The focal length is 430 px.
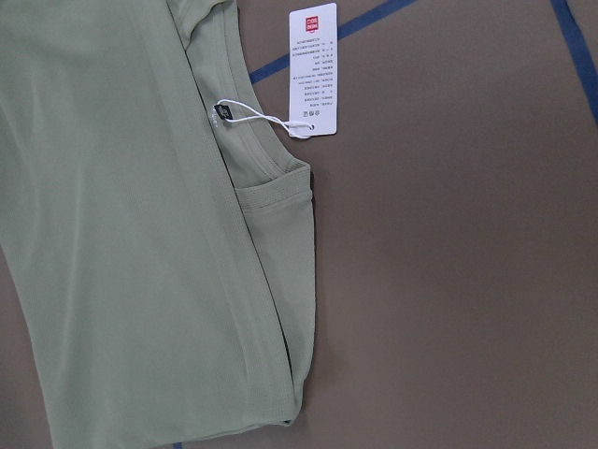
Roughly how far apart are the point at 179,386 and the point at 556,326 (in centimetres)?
30.4

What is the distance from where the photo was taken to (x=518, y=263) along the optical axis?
28.3 cm

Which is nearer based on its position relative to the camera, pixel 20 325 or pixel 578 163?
pixel 578 163

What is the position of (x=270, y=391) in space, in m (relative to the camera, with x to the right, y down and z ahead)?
(-0.024, 0.136, 0.349)

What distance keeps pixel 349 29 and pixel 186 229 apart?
21.5 cm

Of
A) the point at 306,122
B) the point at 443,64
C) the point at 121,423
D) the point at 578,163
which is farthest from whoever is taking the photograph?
the point at 121,423

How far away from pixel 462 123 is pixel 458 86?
0.084ft

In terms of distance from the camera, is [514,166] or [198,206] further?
[198,206]

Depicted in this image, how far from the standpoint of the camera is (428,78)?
0.306 meters

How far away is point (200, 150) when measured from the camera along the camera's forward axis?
37.6 centimetres

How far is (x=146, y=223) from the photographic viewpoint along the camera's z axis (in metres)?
0.404

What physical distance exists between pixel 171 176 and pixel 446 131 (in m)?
0.237

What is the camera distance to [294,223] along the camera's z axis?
34.3 centimetres

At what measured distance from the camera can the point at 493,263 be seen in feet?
0.948

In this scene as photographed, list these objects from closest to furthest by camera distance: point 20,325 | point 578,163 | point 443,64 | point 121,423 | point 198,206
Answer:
point 578,163 < point 443,64 < point 198,206 < point 121,423 < point 20,325

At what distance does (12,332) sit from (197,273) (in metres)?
0.261

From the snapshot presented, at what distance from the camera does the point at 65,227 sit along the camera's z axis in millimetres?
445

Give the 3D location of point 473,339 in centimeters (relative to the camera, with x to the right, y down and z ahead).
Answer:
(11.8, 7.9, 29.4)

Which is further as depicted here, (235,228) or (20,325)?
(20,325)

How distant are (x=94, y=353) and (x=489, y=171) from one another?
39.5 centimetres

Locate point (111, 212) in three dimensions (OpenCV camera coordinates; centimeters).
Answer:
(-18.3, -1.0, 42.0)

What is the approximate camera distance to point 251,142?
35.8 centimetres

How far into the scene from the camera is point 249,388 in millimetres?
357
